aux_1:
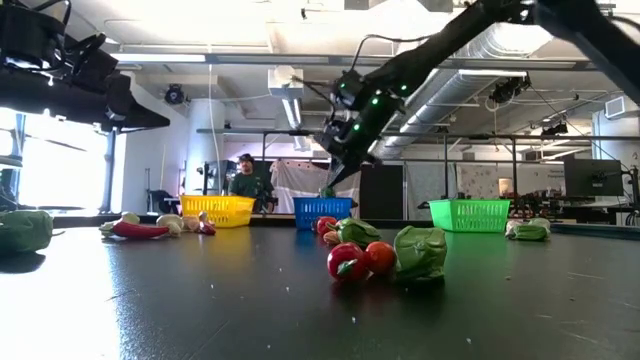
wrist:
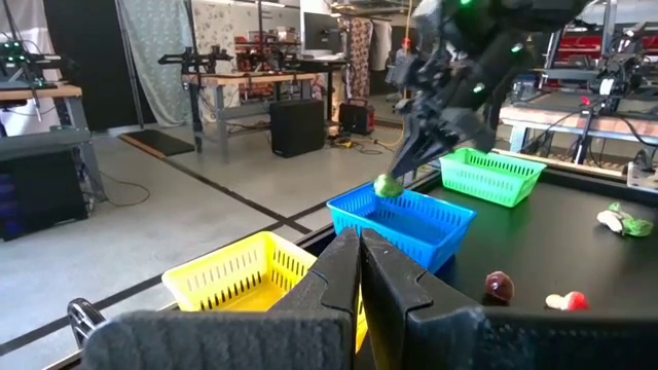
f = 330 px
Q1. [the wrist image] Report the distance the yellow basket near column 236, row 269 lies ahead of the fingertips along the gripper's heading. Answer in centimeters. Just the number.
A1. 18.2

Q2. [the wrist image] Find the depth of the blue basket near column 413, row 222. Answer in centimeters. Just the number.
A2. 46.2

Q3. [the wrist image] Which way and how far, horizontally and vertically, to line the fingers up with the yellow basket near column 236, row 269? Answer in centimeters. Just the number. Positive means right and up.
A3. (-10.3, -13.2)

